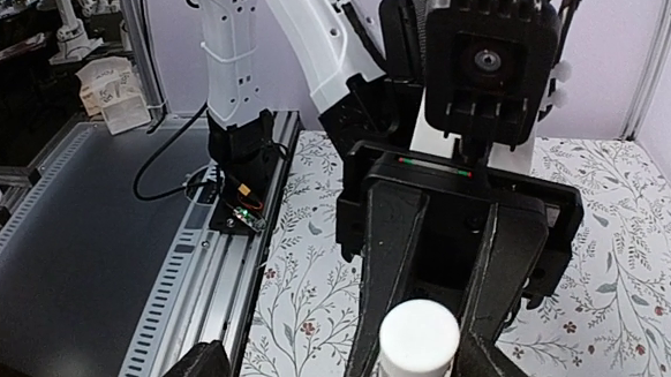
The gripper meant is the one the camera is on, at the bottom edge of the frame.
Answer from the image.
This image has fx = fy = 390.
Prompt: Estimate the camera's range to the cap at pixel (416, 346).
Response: 0.069 m.

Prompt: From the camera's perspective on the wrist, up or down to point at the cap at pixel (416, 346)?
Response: Up.

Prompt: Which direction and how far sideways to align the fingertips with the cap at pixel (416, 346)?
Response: Right 0.014 m.

